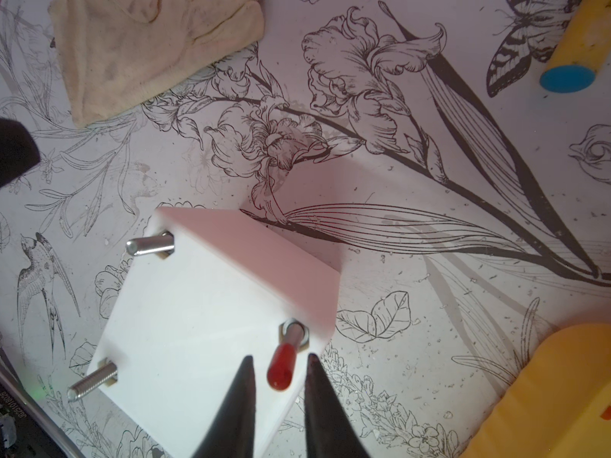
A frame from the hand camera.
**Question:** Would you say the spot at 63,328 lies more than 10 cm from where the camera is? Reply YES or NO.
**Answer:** YES

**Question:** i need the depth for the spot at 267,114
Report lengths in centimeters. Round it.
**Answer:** I'd estimate 23 cm.

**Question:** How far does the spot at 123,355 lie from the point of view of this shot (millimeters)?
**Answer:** The spot at 123,355 sits about 135 mm away.

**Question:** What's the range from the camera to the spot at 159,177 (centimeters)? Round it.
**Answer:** Roughly 25 cm.

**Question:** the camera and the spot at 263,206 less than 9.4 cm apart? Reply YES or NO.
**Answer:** NO

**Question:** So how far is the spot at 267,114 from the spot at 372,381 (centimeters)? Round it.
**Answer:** About 23 cm, straight-line.

